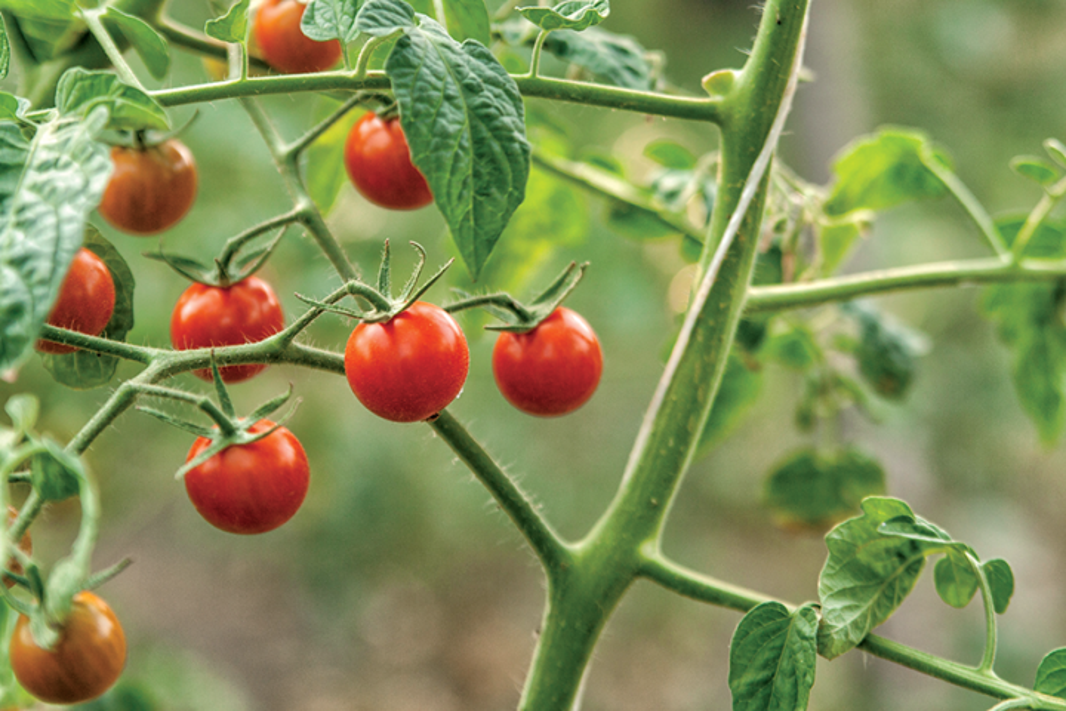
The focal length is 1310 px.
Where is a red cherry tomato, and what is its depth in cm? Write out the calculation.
Location: (250, 482)
Edge pixels: (193, 501), (307, 462)
Apparent size = sqrt((307 - 193)^2 + (501 - 462)^2) = 120 px
Actual size: about 2.7 cm
Distance from the camera = focal length * actual size / apparent size = 1310 * 2.7 / 120 = 29.5 cm
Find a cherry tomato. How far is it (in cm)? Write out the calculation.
Location: (407, 363)
Edge pixels: (351, 387), (465, 338)
Apparent size = sqrt((465 - 351)^2 + (387 - 338)^2) = 124 px
Actual size: about 2.6 cm
Distance from the camera = focal length * actual size / apparent size = 1310 * 2.6 / 124 = 27.5 cm
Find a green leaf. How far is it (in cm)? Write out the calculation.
Location: (461, 134)
Edge pixels: (425, 18), (487, 258)
Apparent size = sqrt((487 - 425)^2 + (258 - 18)^2) = 248 px
Actual size: about 4.9 cm
Distance from the camera = focal length * actual size / apparent size = 1310 * 4.9 / 248 = 25.9 cm
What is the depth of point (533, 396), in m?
0.330
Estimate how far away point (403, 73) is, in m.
0.252
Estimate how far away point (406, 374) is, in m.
0.275
